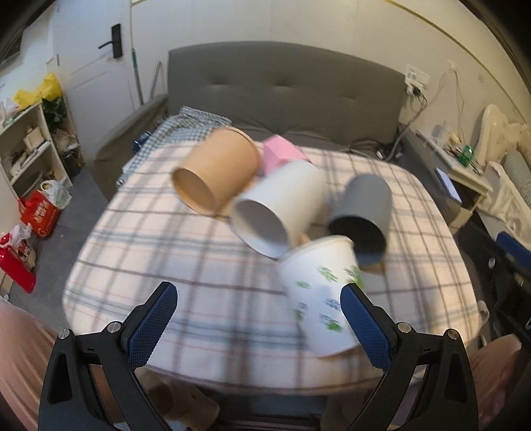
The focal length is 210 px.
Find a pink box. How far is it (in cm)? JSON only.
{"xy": [279, 152], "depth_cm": 25.2}
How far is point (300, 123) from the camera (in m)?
0.83
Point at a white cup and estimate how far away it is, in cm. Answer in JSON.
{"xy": [294, 184], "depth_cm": 19.3}
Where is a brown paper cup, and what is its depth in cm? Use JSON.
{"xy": [218, 168], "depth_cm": 20.8}
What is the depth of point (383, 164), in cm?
37.2
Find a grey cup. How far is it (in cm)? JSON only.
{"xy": [360, 216], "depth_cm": 16.4}
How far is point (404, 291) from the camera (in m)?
0.18
